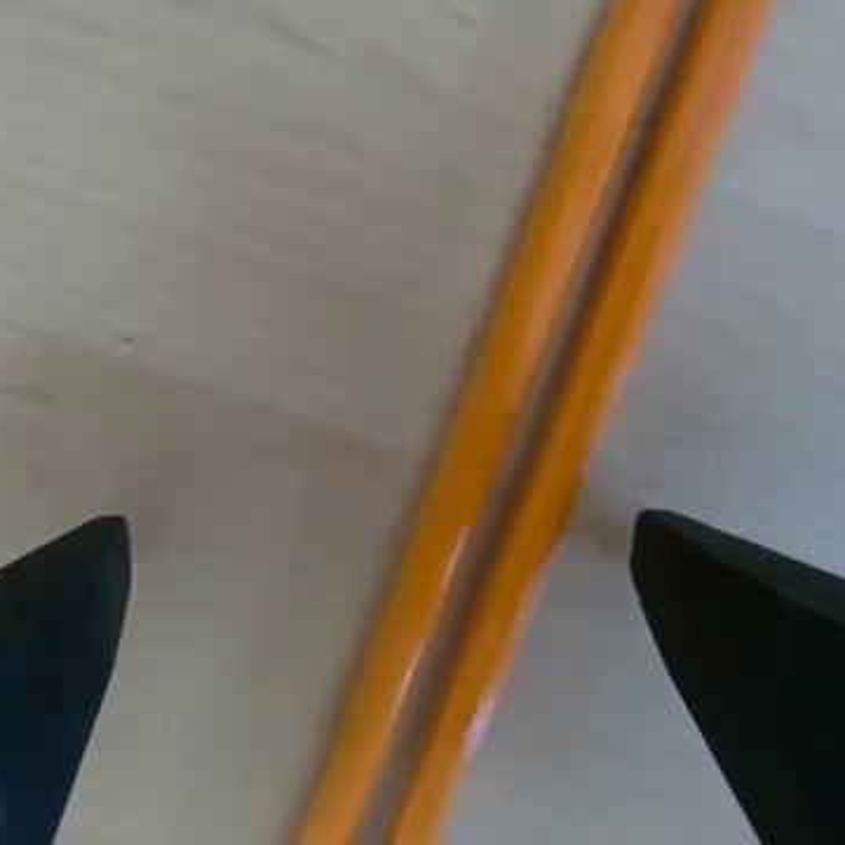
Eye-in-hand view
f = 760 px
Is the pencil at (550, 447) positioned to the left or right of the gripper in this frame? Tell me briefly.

Right, no doubt.

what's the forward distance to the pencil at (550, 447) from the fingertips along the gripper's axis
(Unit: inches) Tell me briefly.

0.3 inches along the approach axis.

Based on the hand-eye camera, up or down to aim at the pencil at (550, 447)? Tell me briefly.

The answer is up.

